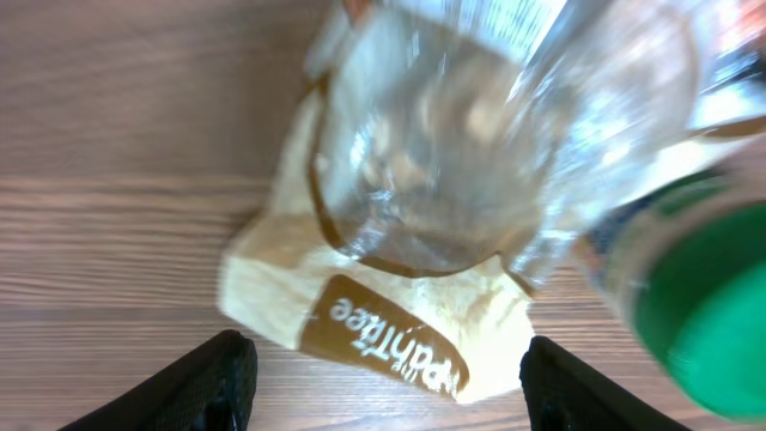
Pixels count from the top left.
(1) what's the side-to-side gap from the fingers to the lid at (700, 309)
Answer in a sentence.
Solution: The arm's lateral step to align the jaws with the lid at (700, 309) is 8.5 centimeters to the right.
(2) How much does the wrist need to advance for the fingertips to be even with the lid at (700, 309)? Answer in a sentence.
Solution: Moving straight along its axis, the tool tip reaches the level of the lid at (700, 309) after 1.0 centimeters.
